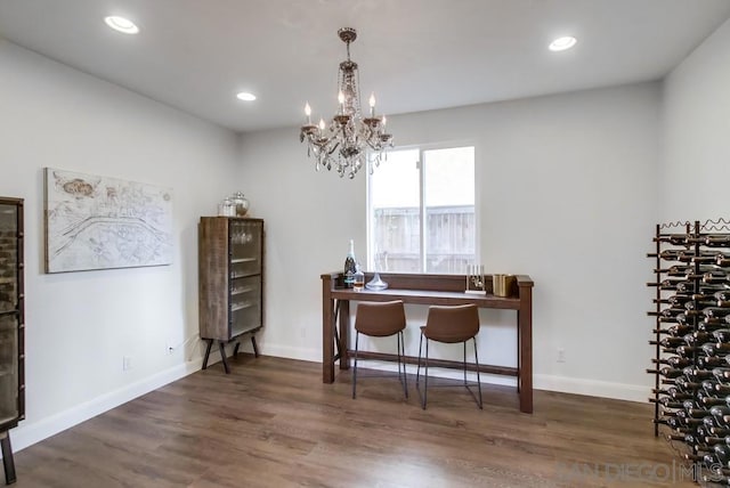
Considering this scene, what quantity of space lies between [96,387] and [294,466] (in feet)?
6.15

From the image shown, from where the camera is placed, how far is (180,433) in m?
2.64

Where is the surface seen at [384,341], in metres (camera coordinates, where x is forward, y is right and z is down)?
(3.90, 0.21, 1.04)

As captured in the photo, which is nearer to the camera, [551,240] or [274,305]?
[551,240]

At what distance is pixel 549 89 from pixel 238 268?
11.7 feet

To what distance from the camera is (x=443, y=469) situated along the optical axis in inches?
87.6

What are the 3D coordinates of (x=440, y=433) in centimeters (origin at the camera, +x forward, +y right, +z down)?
(263, 55, 137)

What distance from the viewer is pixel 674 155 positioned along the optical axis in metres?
2.82

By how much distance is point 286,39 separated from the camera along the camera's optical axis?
7.75 ft

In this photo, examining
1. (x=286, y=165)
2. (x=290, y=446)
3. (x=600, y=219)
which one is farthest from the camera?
(x=286, y=165)

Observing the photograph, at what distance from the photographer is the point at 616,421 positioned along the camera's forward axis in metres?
2.79

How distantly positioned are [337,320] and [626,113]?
3.30 metres

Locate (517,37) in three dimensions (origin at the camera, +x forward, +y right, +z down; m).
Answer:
(2.35, 0.98, -1.33)

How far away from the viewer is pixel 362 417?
288 centimetres

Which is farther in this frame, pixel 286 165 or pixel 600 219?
pixel 286 165

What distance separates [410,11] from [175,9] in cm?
133

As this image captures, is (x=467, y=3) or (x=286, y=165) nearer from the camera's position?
(x=467, y=3)

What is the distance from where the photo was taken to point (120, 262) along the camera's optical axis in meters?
3.11

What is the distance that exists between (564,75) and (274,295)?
3.64 meters

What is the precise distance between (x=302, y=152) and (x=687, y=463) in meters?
4.12

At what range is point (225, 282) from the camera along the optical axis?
381 cm

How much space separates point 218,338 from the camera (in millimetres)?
3814

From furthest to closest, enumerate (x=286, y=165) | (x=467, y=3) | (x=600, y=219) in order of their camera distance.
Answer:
1. (x=286, y=165)
2. (x=600, y=219)
3. (x=467, y=3)
